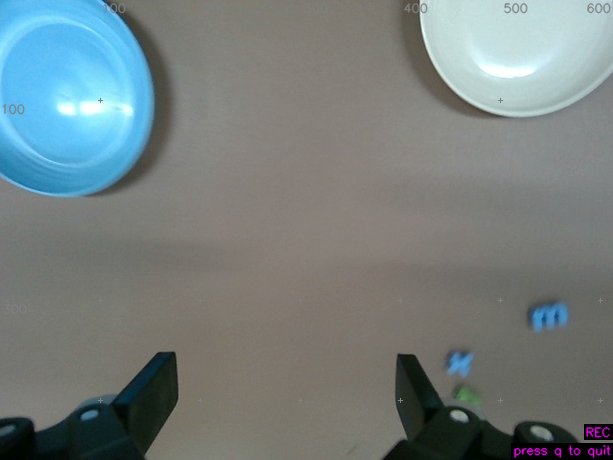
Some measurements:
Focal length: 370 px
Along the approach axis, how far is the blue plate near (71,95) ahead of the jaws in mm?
218 mm
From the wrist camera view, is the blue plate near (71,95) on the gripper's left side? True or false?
true
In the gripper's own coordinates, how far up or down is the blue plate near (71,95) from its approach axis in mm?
up 182 mm
